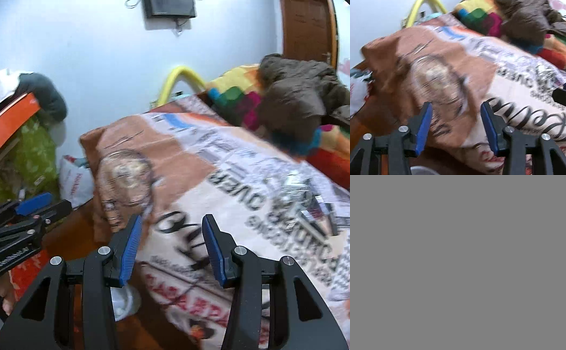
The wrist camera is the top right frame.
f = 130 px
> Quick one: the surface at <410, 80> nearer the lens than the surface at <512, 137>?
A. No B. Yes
A
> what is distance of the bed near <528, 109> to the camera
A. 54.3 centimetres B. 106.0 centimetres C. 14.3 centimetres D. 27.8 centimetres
D
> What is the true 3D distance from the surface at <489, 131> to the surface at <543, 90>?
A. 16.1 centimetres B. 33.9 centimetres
B
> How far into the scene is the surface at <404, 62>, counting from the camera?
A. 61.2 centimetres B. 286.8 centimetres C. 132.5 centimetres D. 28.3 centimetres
D
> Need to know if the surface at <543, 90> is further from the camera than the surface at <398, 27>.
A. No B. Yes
A
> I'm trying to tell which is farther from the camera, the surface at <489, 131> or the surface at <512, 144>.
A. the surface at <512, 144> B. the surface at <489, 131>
B
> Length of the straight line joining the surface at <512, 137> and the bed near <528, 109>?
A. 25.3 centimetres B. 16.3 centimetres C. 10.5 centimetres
A
